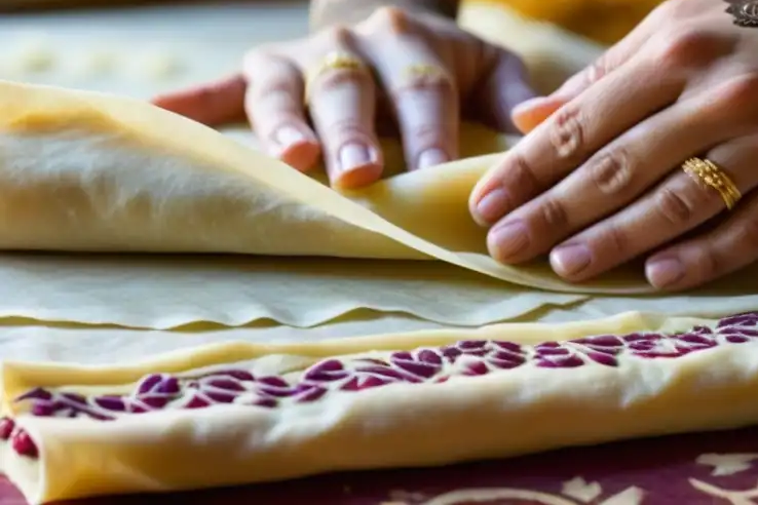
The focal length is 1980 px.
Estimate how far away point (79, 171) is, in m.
0.641
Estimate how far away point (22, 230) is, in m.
0.633
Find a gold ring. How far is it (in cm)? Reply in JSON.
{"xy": [332, 66], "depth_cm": 69.2}
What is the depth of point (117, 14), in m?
0.969
